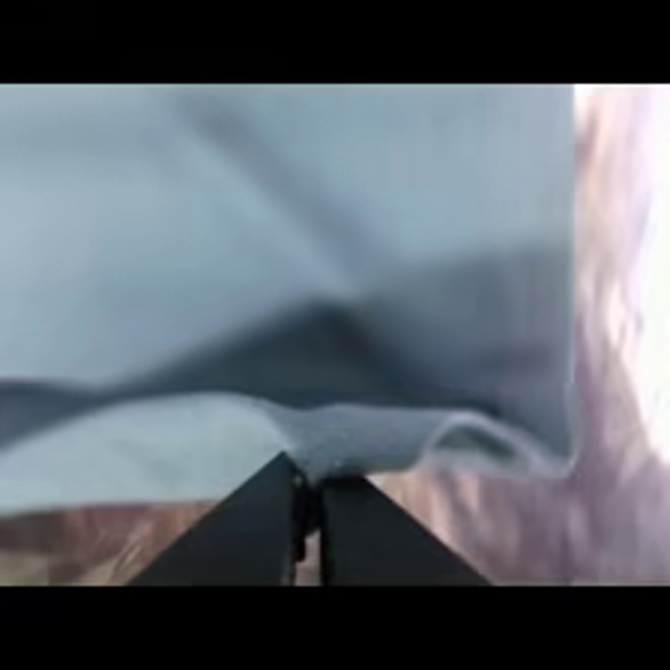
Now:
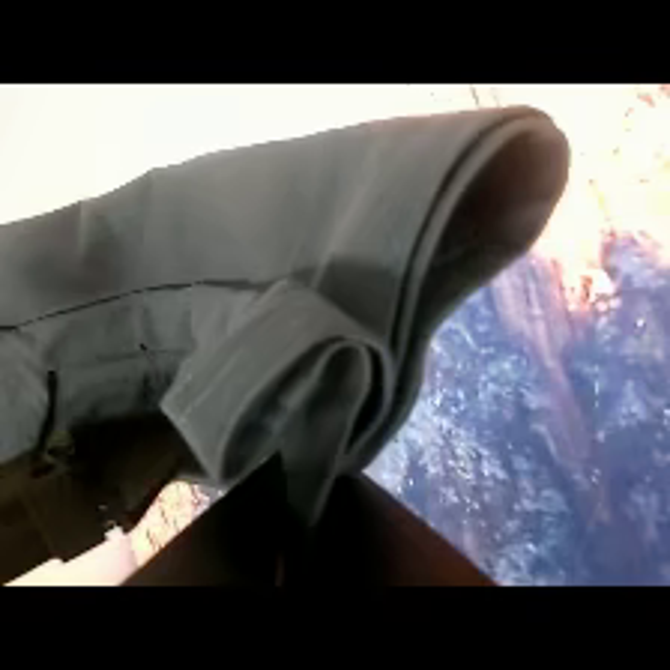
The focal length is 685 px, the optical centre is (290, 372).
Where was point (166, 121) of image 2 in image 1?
out of view
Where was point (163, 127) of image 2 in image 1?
out of view
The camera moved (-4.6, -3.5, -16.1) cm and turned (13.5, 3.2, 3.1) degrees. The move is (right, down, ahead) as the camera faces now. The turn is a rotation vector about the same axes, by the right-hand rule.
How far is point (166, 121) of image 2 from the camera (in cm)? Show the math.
In image 1: out of view, so can't triangulate
Depth by eye ≈ 42.3 cm
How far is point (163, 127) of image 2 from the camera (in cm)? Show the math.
In image 1: out of view, so can't triangulate
Depth by eye ≈ 42.5 cm
